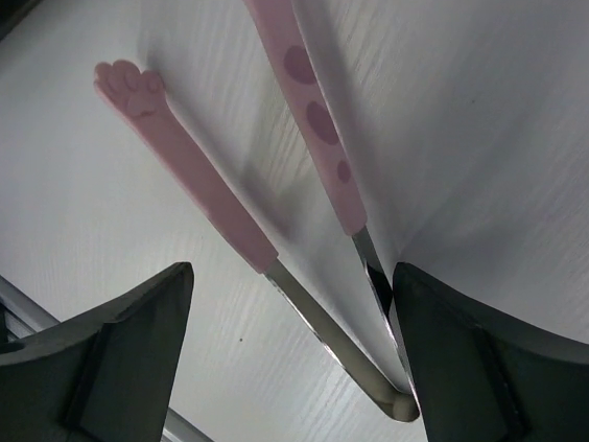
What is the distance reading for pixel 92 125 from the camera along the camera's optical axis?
0.634 feet

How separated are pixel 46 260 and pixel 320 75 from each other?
0.227 metres

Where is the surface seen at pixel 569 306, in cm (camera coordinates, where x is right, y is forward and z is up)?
(8.7, 12.8, -2.7)

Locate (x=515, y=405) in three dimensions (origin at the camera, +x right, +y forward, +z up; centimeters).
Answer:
(3.7, 6.8, -3.1)

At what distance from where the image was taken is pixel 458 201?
0.130 metres

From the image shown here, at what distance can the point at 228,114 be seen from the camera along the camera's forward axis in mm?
156

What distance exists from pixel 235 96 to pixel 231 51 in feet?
0.051

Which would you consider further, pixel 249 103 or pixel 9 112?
pixel 9 112

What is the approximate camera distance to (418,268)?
0.137 m

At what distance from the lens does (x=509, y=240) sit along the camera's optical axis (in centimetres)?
12.8

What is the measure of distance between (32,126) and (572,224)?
245 mm

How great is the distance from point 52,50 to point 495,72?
185mm

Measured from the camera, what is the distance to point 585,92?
0.341ft

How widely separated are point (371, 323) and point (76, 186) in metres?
0.168

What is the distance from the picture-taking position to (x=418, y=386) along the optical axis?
12.1 centimetres

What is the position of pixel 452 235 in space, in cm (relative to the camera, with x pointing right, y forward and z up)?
(5.3, 13.6, -0.5)

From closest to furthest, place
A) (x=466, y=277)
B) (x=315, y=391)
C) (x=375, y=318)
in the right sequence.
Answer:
1. (x=466, y=277)
2. (x=375, y=318)
3. (x=315, y=391)

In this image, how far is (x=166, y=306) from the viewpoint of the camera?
0.398 ft

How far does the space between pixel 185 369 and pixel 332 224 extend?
147 millimetres

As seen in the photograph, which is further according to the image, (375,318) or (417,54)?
(375,318)

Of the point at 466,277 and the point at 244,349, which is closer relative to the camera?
the point at 466,277

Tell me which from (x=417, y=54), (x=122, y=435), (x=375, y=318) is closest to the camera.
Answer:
(x=122, y=435)

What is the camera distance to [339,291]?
167 mm
